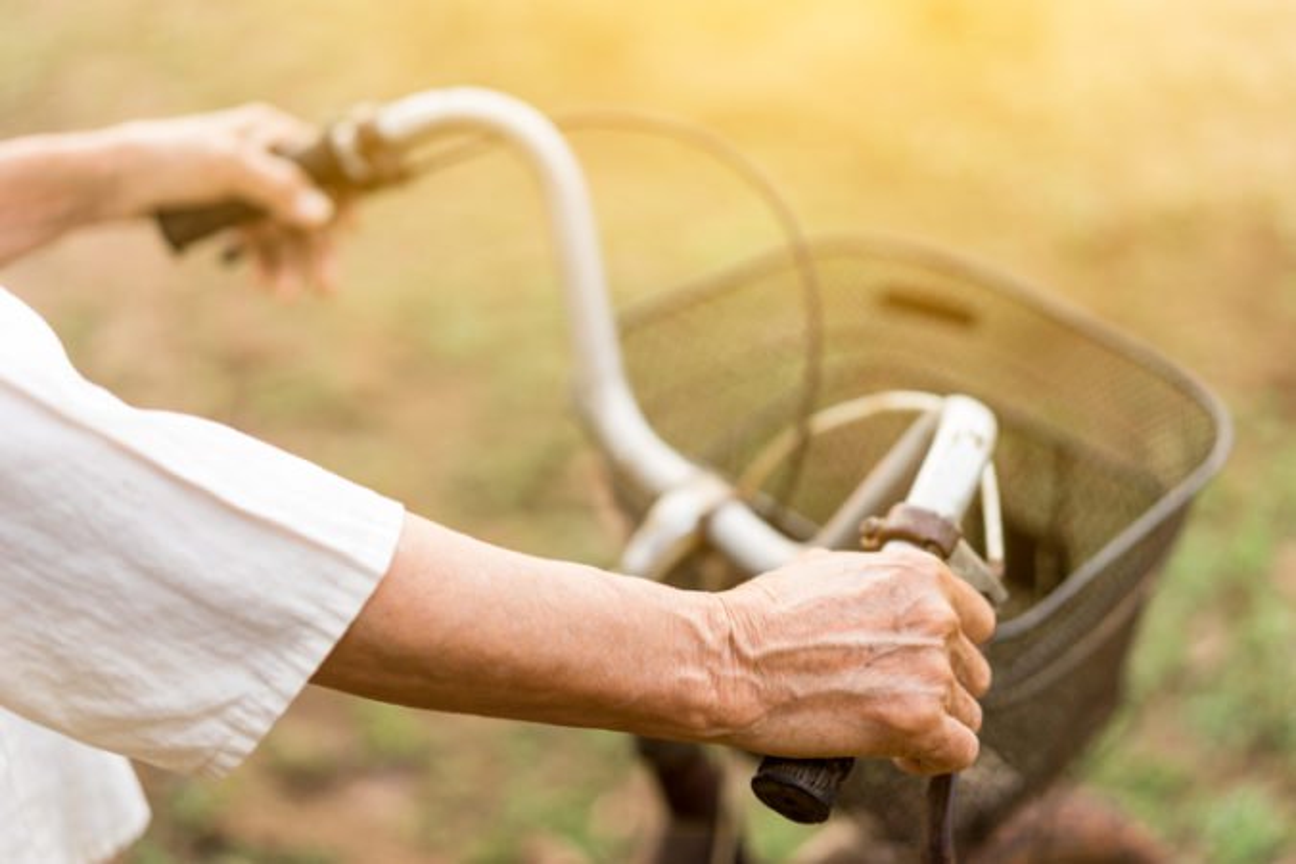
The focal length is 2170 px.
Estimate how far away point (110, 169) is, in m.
1.19
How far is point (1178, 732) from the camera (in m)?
1.61
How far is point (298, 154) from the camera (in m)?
1.22
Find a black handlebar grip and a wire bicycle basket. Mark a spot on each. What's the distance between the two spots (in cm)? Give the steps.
Black handlebar grip: at (244, 211), depth ≈ 122.8 cm
Wire bicycle basket: at (1053, 468), depth ≈ 125.5 cm
Gap in the image plane ≈ 48.5 cm
Depth gap = 125.5 − 122.8 = 2.7 cm
Total distance = √(gap in the image plane² + depth gap²) = √(48.5² + 2.7²) = 48.6 cm
